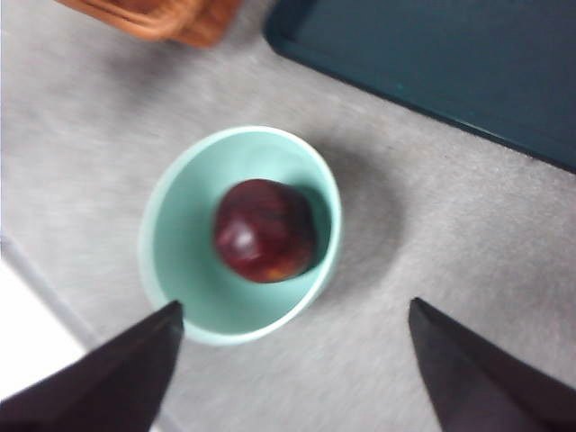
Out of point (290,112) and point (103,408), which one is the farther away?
point (290,112)

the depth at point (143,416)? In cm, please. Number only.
9.8

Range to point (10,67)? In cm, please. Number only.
44.4

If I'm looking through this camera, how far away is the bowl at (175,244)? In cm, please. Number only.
25.3

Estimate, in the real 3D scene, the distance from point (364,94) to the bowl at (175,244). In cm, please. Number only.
15.9

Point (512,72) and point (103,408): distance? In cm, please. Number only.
26.1

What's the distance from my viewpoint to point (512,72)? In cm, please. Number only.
24.0

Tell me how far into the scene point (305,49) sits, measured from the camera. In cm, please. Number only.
30.0

